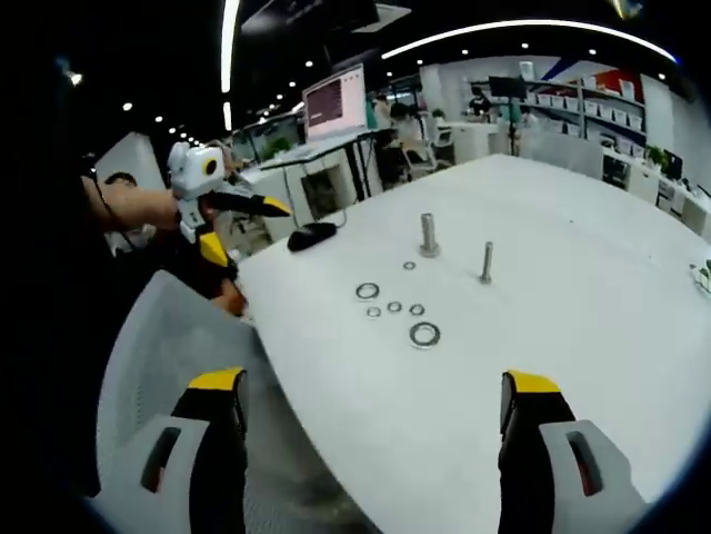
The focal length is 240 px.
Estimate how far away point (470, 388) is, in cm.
18.4
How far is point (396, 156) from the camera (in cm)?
222.7
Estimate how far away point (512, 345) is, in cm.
20.5
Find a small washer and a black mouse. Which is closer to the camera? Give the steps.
Small washer: pixel (423, 327), depth ≈ 25.7 cm
Black mouse: pixel (314, 233), depth ≈ 47.8 cm
Comparison: 25.7 < 47.8
Answer: small washer
